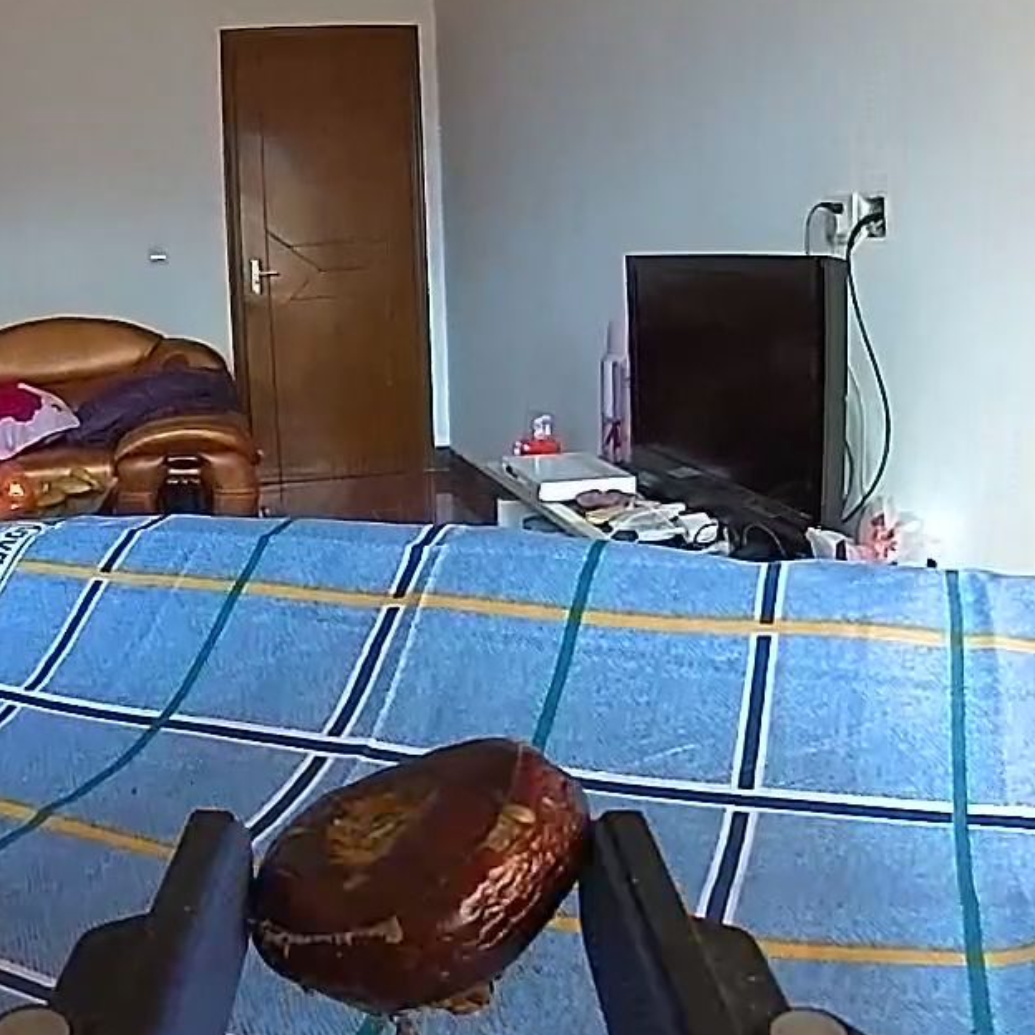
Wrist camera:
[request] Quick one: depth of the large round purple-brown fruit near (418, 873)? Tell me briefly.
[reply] About 0.109 m.
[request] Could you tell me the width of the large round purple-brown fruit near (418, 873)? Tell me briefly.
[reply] Something like 0.037 m.
